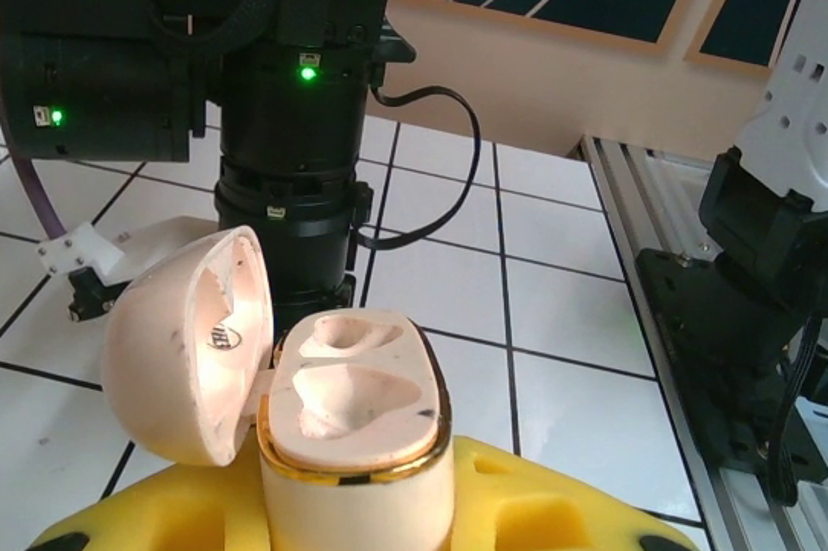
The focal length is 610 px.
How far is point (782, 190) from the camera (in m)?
0.318
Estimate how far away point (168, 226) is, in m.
0.289
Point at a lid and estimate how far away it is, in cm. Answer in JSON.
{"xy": [188, 335], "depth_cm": 6.9}
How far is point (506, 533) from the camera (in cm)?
6.9
